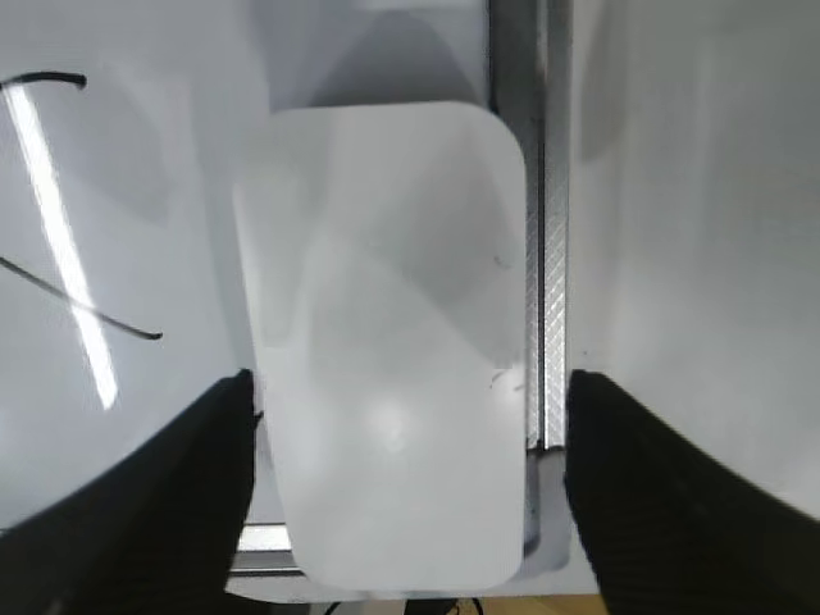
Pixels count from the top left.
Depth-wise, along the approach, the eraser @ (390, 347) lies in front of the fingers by 2 centimeters.
